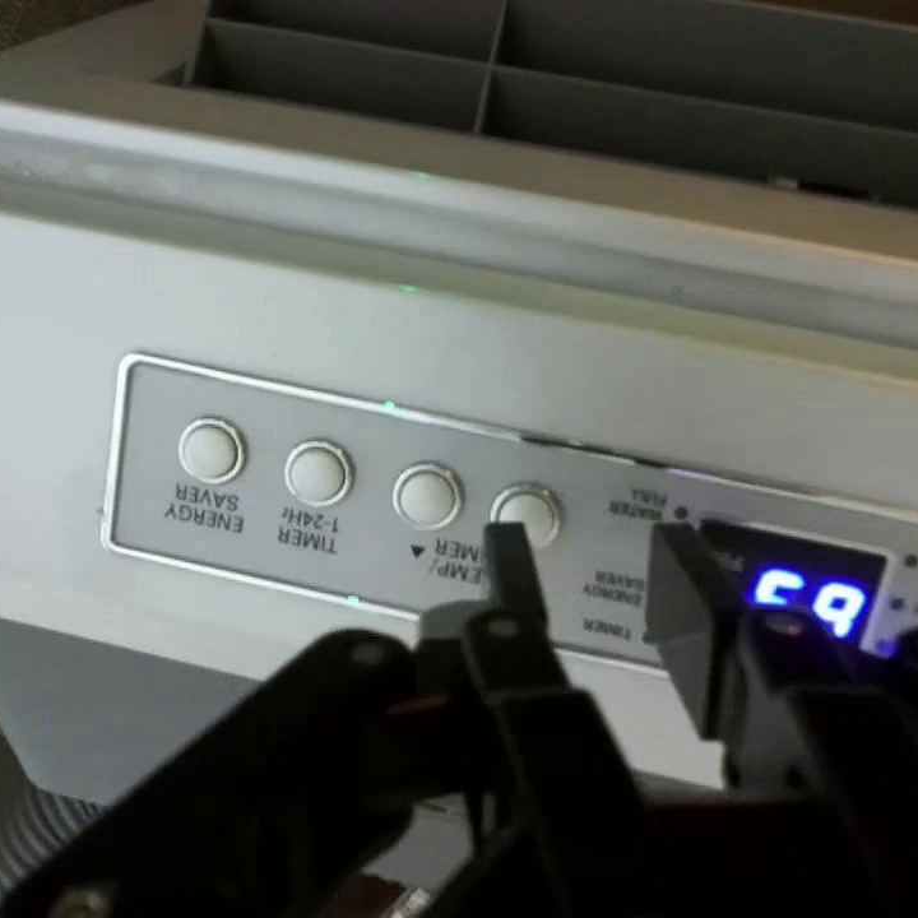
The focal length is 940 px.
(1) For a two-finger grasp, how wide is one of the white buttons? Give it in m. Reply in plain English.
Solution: One of the white buttons is roughly 0.015 m across.
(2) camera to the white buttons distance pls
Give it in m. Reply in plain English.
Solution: The white buttons lie at roughly 0.211 m from the camera.
